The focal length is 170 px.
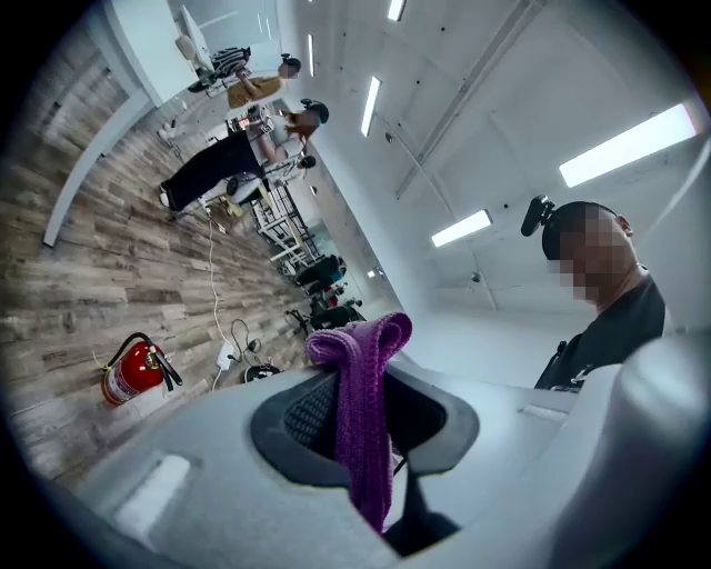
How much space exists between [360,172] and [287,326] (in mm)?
3985

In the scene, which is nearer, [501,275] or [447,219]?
[501,275]

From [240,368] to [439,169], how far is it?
3672 mm

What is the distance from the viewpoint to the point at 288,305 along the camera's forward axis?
295.4 centimetres

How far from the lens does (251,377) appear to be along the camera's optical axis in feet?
3.344

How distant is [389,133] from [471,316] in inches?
128.18

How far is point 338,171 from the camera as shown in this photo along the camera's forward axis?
12.464ft

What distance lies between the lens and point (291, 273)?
384.7cm

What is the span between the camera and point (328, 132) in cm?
395.7

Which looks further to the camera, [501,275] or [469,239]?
[469,239]

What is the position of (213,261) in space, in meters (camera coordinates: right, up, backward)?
(-1.374, 0.175, -1.321)

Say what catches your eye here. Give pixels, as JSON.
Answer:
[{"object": "cloth", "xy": [362, 411]}]

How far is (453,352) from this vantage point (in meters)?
1.934

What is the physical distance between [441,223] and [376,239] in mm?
1434

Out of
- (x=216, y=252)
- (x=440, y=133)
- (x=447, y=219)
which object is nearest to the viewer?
(x=216, y=252)

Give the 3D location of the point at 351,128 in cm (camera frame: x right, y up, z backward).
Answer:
(-14.5, 386.9, -342.1)

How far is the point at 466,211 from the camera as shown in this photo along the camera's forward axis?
233.2 cm

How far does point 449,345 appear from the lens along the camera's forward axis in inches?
84.06
